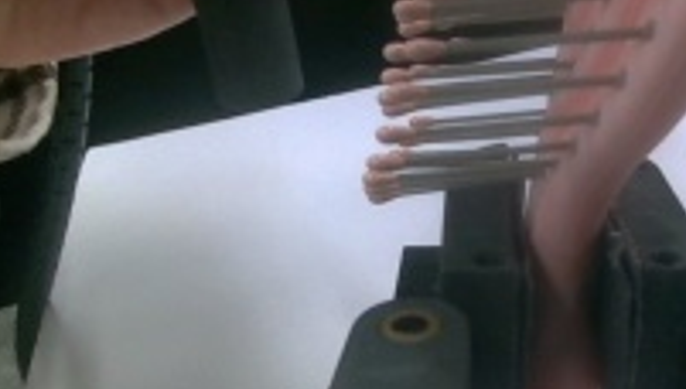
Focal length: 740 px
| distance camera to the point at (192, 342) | 12.4 inches |
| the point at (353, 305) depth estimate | 12.2 inches |
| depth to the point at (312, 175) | 16.7 inches |
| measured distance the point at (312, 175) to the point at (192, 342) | 5.4 inches |
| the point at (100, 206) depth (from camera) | 17.6 inches |
